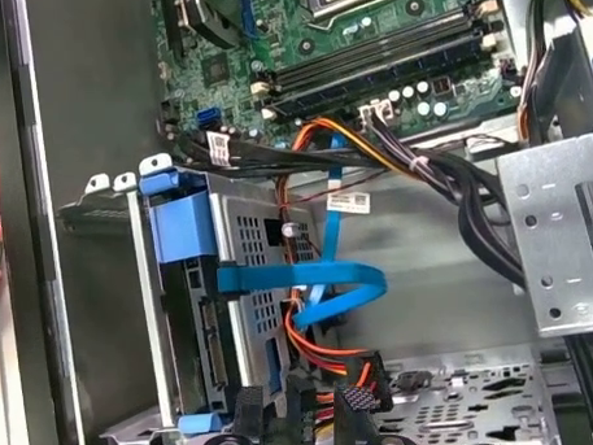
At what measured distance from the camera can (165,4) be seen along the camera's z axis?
1.300 ft

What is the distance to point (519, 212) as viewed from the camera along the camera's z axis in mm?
174

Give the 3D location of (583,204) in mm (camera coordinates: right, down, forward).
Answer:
(91, -6, 168)

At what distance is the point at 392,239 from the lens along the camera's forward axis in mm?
354

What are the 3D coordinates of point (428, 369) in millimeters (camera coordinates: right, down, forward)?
(85, 94, 336)

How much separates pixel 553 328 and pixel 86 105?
0.267m

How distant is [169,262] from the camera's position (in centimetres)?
23.2

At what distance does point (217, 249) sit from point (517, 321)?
20.2cm

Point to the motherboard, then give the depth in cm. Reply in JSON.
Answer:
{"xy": [376, 26], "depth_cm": 34.3}

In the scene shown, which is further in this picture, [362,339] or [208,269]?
[362,339]

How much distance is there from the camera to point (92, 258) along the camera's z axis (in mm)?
292

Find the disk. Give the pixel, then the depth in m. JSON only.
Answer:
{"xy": [187, 239], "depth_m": 0.225}

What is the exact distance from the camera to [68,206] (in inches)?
9.76

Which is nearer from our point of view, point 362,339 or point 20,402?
point 362,339

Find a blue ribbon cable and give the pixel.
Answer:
[305,280]

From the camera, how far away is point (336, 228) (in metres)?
0.300

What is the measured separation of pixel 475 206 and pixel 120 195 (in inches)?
6.72

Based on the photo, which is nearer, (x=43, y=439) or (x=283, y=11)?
(x=43, y=439)

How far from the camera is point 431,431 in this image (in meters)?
0.227

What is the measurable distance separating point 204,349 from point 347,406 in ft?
0.333
